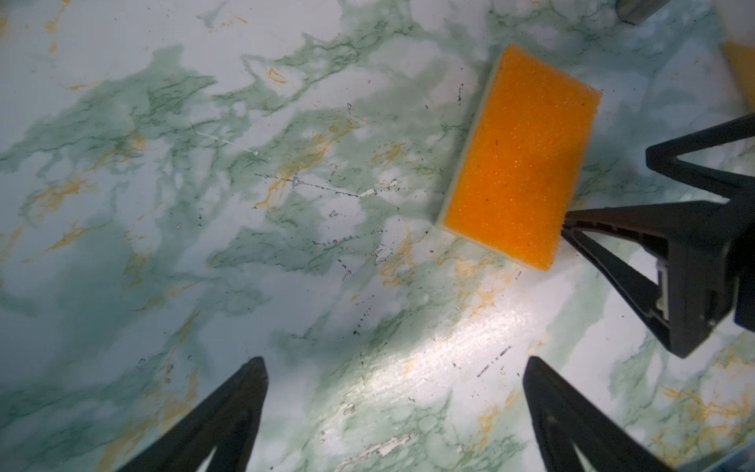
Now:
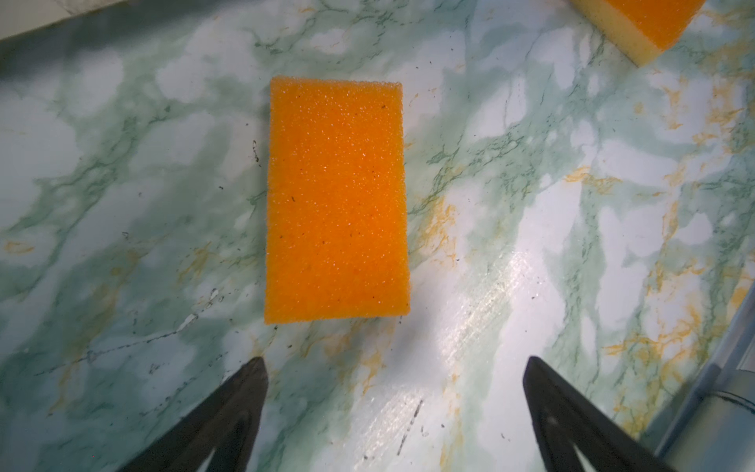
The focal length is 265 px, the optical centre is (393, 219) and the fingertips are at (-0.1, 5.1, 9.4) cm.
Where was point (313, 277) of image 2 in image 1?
[490, 208]
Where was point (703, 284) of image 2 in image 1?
out of view
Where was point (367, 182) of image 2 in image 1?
[551, 156]
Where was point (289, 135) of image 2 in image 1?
[508, 92]
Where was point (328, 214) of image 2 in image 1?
[516, 166]
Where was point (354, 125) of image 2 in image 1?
[557, 108]
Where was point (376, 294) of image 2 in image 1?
[531, 243]
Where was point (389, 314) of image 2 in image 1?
[532, 266]
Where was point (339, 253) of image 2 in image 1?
[514, 200]
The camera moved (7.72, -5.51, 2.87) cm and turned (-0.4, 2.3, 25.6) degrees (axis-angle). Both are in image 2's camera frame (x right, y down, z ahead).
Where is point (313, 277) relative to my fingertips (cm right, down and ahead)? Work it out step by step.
Match in image 1: (490, 208)
Lens distortion: small
With the camera's turn undone = (490, 208) rotated by (0.4, -2.3, -25.6) degrees = (464, 168)
Shift in x = 464 - 313 = 151 px
Pixels from centre = 464 - 393 = 71 px
Depth = (focal length * move right - pixels from centre * move ahead) / shift = (265 * 7.72 - 71 * 2.87) / 151 = (2045.8 - 203.77) / 151 = 1842.03 / 151 = 12.2 cm
Right of the camera: about -3.7 cm
Down from the camera: about 2.5 cm
Offset = (right, down, depth) - fingertips = (-3.7, 2.5, 12.2) - (-0.1, 5.1, 9.4) = (-3.6, -2.6, 2.8) cm
If I closed now, would that point be between the fingertips? no
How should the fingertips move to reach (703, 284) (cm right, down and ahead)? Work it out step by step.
Match in image 1: out of view, so can't triangulate
Estimated depth: about 17.4 cm
Right of the camera: about 20.4 cm
Down from the camera: about 4.1 cm
Offset = (right, down, depth) - fingertips = (20.4, 4.1, 17.4) - (-0.1, 5.1, 9.4) = (20.5, -1.0, 8.0) cm
If I closed now, would that point be between the fingertips? no
